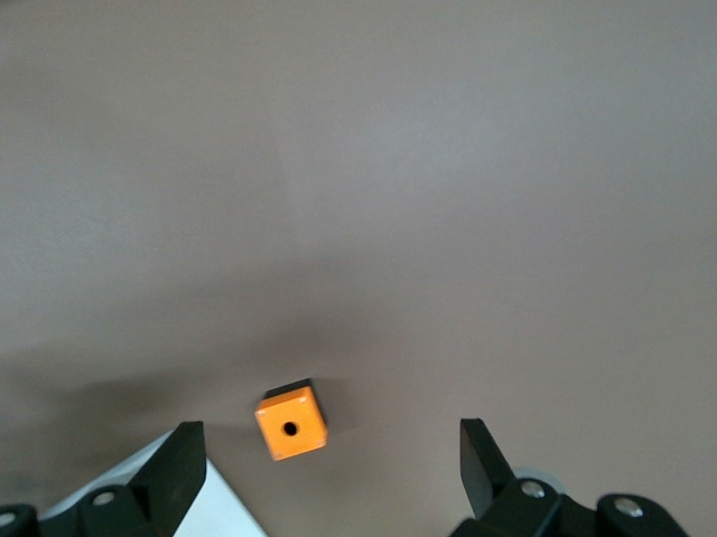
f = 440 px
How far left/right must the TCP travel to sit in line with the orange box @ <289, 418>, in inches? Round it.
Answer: left by 3 inches
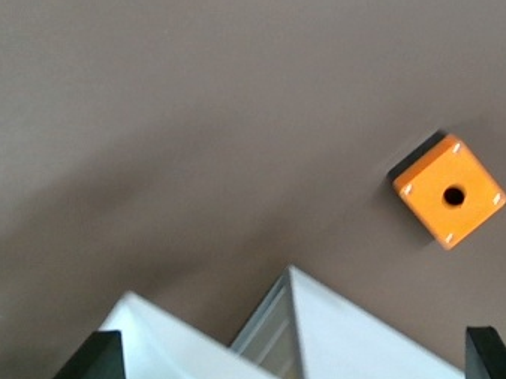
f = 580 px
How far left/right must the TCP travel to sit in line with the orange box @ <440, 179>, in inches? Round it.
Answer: right by 4 inches
